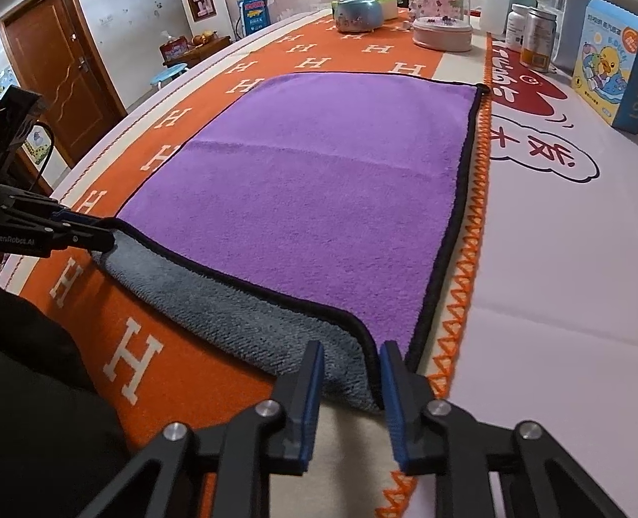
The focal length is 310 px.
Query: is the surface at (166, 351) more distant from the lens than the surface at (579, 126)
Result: No.
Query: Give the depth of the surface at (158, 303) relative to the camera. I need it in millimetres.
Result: Roughly 176 millimetres.
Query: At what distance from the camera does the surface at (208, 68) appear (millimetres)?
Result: Roughly 515 millimetres.
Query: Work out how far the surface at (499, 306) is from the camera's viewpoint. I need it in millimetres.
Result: Roughly 146 millimetres.
